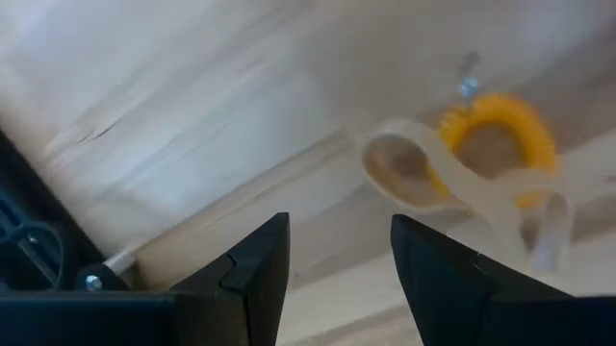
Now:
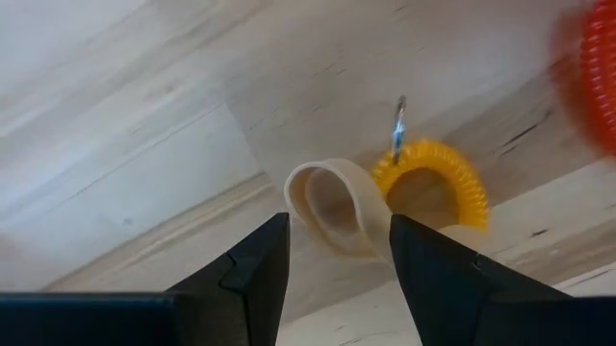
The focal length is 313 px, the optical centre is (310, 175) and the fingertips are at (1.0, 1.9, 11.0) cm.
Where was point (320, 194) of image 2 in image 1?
[393, 147]
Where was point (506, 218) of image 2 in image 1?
[576, 164]
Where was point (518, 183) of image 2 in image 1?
[588, 129]
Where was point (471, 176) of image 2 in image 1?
[538, 128]
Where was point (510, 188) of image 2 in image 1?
[580, 134]
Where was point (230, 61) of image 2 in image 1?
[308, 35]
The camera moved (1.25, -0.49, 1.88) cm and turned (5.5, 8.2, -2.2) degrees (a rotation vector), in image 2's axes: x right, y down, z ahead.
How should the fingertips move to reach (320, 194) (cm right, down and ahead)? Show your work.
Match in image 1: (393, 147)
Lens distortion: small
With the camera's turn undone = (393, 147) rotated by (-5.5, -8.2, 2.2) degrees = (347, 180)
Disparity in x = 347 - 320 = 27 px
Pixels from centre = 347 - 310 = 37 px
Depth = (focal length · move right - pixels from centre · move ahead) / disparity = (313 · 1.25 - 37 · 1.88) / 27 = (391.25 - 69.56) / 27 = 321.69 / 27 = 11.9 cm
Right of the camera = (x - centre x) · depth / focal length = (320 - 310) · 11.9 / 313 = 0.4 cm
Down from the camera = (y - centre y) · depth / focal length = (194 - 175) · 11.9 / 313 = 0.7 cm
From the fingertips = (right, down, depth) - fingertips = (0.4, 0.7, 11.9) - (1.0, 1.9, 11.0) = (-0.6, -1.2, 0.9) cm
Would closing now pinch that exact spot? maybe
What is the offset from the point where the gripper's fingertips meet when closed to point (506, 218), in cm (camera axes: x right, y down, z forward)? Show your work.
Match in image 1: (576, 164)
Lens distortion: small, but the point shifts too little to triangulate reliably
Depth ≈ 12.6 cm
Right of the camera = (x - centre x) · depth / focal length = (506 - 310) · 12.6 / 313 = 7.9 cm
Down from the camera = (y - centre y) · depth / focal length = (218 - 175) · 12.6 / 313 = 1.7 cm
From the fingertips = (right, down, depth) - fingertips = (7.9, 1.7, 12.6) - (1.0, 1.9, 11.0) = (6.9, -0.2, 1.6) cm
Would closing now pinch that exact spot? no
